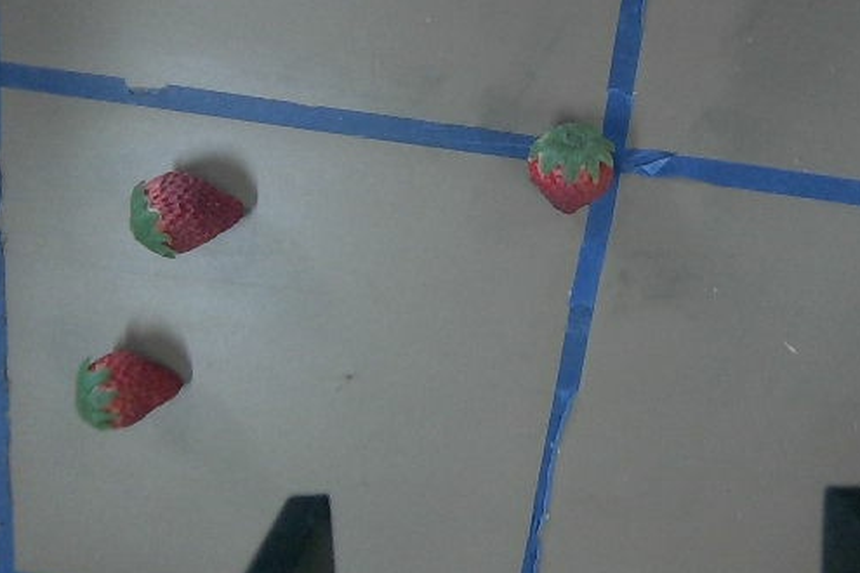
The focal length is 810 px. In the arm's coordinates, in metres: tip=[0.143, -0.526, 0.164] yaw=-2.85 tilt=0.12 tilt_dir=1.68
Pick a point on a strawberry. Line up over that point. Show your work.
Strawberry: pixel (572, 155)
Spot straight below the gripper: (553, 271)
Offset right in the picture ≈ 0.007 m
Offset up in the picture ≈ 0.051 m
Picture right, in the arm's axes = (cos(yaw), sin(yaw)) = (cos(-2.85), sin(-2.85)) = (-0.958, -0.287)
Picture up, in the arm's axes = (-sin(yaw), cos(yaw)) = (0.287, -0.958)
Move = offset right × picture right + offset up × picture up = 0.007 × (-0.958, -0.287) + 0.051 × (0.287, -0.958) = (0.008, -0.051) m
Goal = tip + move = (0.143, -0.526) + (0.008, -0.051) = (0.151, -0.577) m
Distance to move = √(0.008² + (-0.051)²) = 0.052 m
Already lined up (within 0.02 m)? 0.052 ≥ 0.02, so no
